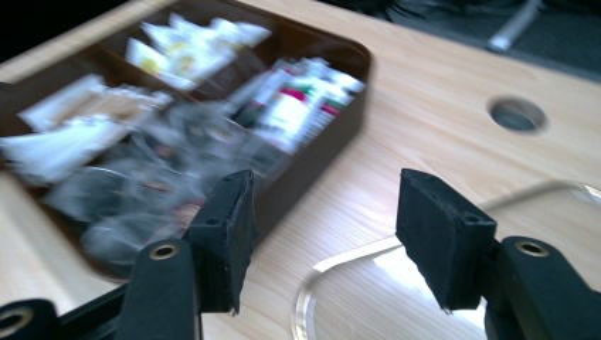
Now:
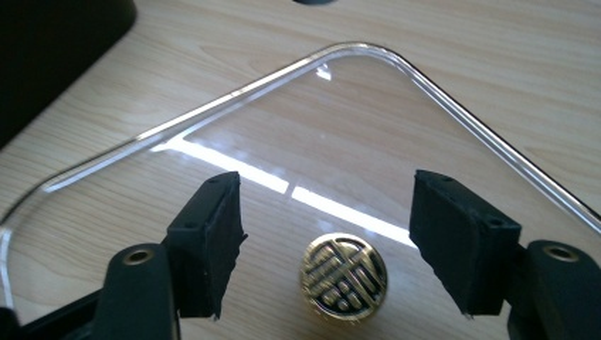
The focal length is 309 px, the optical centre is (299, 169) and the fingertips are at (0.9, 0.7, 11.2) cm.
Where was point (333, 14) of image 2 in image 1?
[540, 145]
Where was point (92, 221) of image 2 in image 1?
[358, 304]
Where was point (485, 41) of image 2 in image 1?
out of view
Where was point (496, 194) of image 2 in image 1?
out of view
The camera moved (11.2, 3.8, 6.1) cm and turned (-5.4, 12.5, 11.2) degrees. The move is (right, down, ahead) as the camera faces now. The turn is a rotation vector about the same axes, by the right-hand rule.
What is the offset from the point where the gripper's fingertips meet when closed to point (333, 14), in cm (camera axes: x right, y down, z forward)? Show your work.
Match in image 1: (540, 145)
Lens distortion: small
Without the rotation = (540, 145) rotated by (5.4, -12.5, -11.2) degrees = (439, 85)
Parallax in x = 439 − 333 = 106 px
Pixels from centre = 439 − 299 = 140 px
Depth = (focal length × move right − pixels from centre × move ahead) ÷ parallax = (309 × 11.2 − 140 × 6.1) ÷ 106 = (3460.8 − 854) ÷ 106 = 2606.8 ÷ 106 = 24.6 cm
Right of the camera = (x − centre x) × depth ÷ focal length = (333 − 299) × 24.6 ÷ 309 = 2.7 cm
Down from the camera = (y − centre y) × depth ÷ focal length = (14 − 169) × 24.6 ÷ 309 = -12.3 cm
From the fingertips = (right, down, depth) − fingertips = (2.7, -12.3, 24.6) − (0.9, 0.7, 11.2) = (1.8, -13.0, 13.4) cm
Between the fingers? no
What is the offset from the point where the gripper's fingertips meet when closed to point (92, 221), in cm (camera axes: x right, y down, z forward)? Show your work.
Match in image 1: (358, 304)
Lens distortion: small
Without the rotation = (358, 304) rotated by (5.4, -12.5, -11.2) degrees = (310, 261)
Parallax in x = 310 − 92 = 218 px
Pixels from centre = 310 − 299 = 11 px
Depth = (focal length × move right − pixels from centre × move ahead) ÷ parallax = (309 × 11.2 − 11 × 6.1) ÷ 218 = (3460.8 − 67.1) ÷ 218 = 3393.7 ÷ 218 = 15.6 cm
Right of the camera ≈ -10.6 cm
Down from the camera ≈ 2.7 cm
From the fingertips = (right, down, depth) − fingertips = (-10.6, 2.7, 15.6) − (0.9, 0.7, 11.2) = (-11.5, 2.0, 4.4) cm
Between the fingers? no
